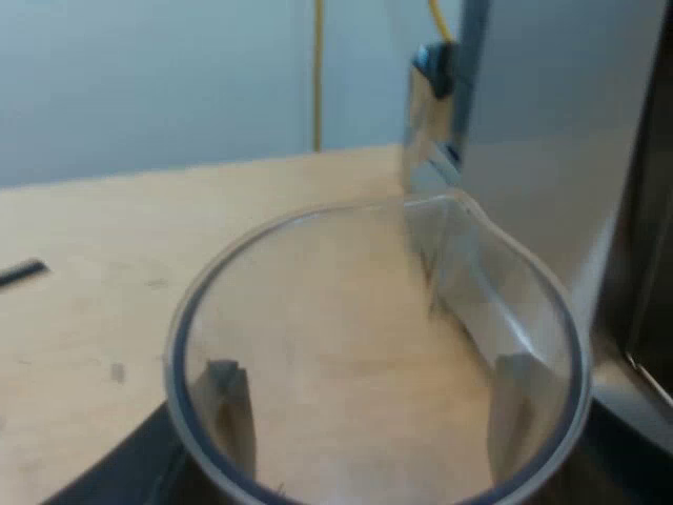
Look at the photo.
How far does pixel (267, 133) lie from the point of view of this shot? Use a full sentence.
The distance between the camera and pixel (267, 133) comes out to 930 mm.

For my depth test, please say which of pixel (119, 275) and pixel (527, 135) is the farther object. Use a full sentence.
For pixel (119, 275) versus pixel (527, 135), the deeper object is pixel (119, 275).

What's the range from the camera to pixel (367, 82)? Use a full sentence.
Along the camera's viewing axis, pixel (367, 82) is 895 mm out.

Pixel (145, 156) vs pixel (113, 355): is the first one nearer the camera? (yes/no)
no

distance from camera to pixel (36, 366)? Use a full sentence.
The distance from the camera to pixel (36, 366) is 309 mm.

